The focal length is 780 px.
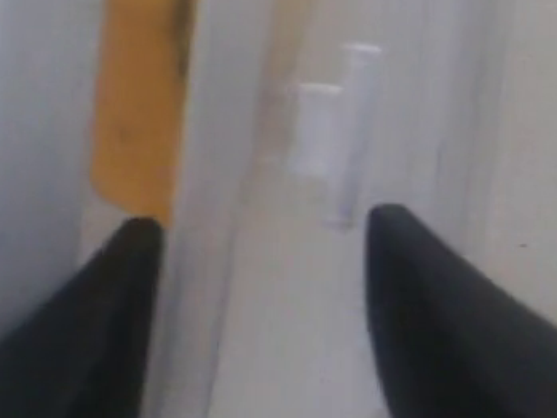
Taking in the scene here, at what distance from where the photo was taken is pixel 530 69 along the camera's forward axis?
0.952 ft

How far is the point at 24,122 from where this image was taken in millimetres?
100

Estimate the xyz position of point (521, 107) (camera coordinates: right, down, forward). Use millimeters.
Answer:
(90, -38, 293)

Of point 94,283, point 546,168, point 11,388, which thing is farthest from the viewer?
point 546,168

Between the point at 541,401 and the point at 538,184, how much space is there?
232 millimetres

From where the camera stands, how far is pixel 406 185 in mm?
312

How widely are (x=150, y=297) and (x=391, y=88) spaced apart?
219 millimetres

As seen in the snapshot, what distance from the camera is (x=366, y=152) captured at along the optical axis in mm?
320

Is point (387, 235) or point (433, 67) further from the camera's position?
point (433, 67)

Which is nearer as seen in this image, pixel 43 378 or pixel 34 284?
pixel 43 378

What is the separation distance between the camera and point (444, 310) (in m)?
0.094

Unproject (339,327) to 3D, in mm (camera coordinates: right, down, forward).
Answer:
(25, 49, 338)

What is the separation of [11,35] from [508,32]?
0.765 feet

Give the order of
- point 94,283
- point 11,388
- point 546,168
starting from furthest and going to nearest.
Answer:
point 546,168 > point 94,283 > point 11,388

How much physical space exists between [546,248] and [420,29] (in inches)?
3.73

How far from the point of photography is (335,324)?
1.111 ft

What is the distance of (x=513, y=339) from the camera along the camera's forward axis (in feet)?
0.285

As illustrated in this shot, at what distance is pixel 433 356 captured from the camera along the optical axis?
83mm

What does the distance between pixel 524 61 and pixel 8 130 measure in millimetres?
234

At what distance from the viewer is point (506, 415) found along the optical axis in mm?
72

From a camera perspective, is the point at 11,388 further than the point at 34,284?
No

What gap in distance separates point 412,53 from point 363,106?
0.029 m

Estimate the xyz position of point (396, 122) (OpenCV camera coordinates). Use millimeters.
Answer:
(47, -35, 315)
